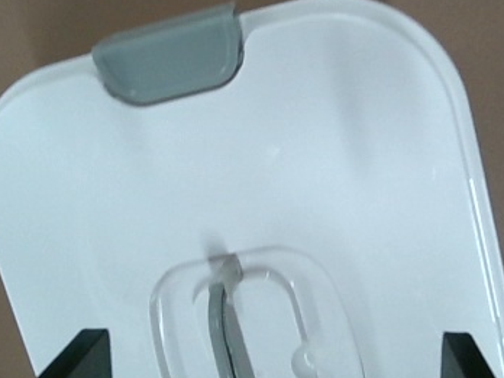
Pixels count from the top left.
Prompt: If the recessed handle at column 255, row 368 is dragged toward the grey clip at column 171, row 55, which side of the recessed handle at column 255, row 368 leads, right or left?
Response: Left

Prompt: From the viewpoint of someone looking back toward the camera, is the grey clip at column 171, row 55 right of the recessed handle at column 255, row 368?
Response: Yes

